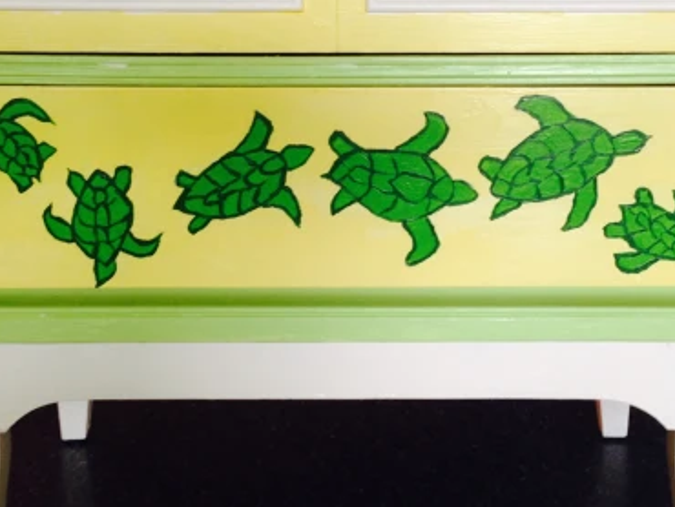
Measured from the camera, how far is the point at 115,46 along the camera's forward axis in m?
0.72

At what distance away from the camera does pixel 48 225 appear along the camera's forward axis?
754mm

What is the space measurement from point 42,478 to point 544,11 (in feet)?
2.13

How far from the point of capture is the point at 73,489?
1046 mm

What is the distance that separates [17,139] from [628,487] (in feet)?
2.07

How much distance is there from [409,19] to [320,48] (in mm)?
60

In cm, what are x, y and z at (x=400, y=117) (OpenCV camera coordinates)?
(4, -9, 73)

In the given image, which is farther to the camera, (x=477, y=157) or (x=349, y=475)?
(x=349, y=475)

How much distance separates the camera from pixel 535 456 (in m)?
1.10

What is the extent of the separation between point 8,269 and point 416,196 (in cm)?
28

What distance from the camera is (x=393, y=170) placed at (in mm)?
735

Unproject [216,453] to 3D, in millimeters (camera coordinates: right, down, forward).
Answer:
(-116, 192, 1113)

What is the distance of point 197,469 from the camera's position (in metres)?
1.08

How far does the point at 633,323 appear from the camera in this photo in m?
0.76

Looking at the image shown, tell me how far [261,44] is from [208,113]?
2.2 inches

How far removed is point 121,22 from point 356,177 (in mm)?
180

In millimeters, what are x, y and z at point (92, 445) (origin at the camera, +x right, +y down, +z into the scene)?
(-239, 187, 1132)

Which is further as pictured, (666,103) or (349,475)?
(349,475)

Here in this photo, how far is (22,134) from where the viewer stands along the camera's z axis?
74 centimetres

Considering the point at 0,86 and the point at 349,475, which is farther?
the point at 349,475

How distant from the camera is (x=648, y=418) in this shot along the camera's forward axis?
1163mm
